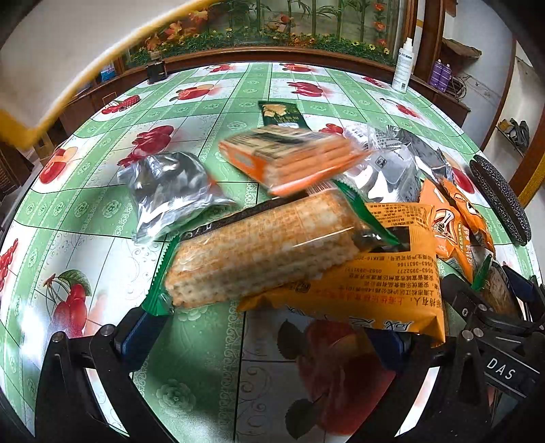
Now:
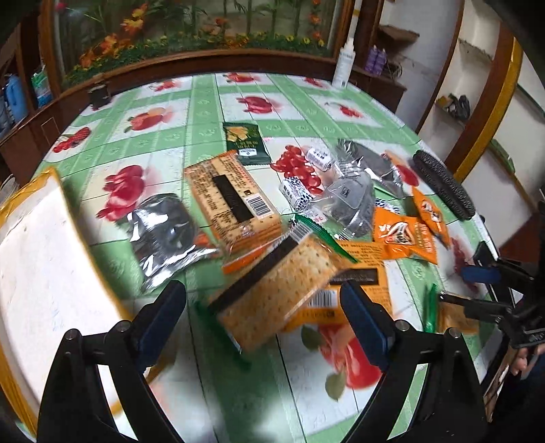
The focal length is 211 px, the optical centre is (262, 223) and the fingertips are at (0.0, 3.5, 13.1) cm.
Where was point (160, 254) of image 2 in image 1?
[161, 198]
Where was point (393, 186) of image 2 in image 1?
[444, 183]
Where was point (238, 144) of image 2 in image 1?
[277, 119]
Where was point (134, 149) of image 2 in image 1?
[172, 113]
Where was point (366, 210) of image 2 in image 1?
[407, 190]
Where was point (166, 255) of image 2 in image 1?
[168, 200]
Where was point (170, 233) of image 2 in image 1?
[177, 181]
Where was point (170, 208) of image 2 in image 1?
[182, 160]
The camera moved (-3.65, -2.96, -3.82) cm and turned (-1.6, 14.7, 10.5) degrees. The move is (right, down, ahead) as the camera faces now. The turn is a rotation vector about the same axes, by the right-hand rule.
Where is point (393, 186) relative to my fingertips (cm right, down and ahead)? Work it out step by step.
In image 1: (444, 183)
Lens distortion: too large to triangulate
Depth by eye ~ 23.7 cm
Right of the camera ~ 17.4 cm
Down from the camera ~ -4.9 cm
Offset = (right, down, depth) - fingertips = (17.4, -4.9, 23.7) - (0.0, 3.5, 13.1) = (17.4, -8.4, 10.6) cm
Between the fingers? no
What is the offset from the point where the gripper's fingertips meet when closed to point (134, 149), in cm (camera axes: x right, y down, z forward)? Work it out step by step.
In image 1: (172, 113)
Lens distortion: noticeable, but triangulation still works here
Without the rotation = (172, 113) rotated by (1.6, -14.7, -10.5) degrees = (72, 112)
Disparity in x = 72 - 134 = -62 px
Pixels from centre = 72 - 262 = -190 px
Depth = (focal length * move right - pixels from centre * move ahead) / disparity = (211 * (-3.65) - (-190) * (-3.82)) / (-62) = (-770.15 - 725.8) / (-62) = -1495.95 / (-62) = 24.1 cm
Right of the camera ~ -17.8 cm
Down from the camera ~ -10.4 cm
Offset = (right, down, depth) - fingertips = (-17.8, -10.4, 24.1) - (0.0, 3.5, 13.1) = (-17.8, -13.9, 11.0) cm
Between the fingers? no
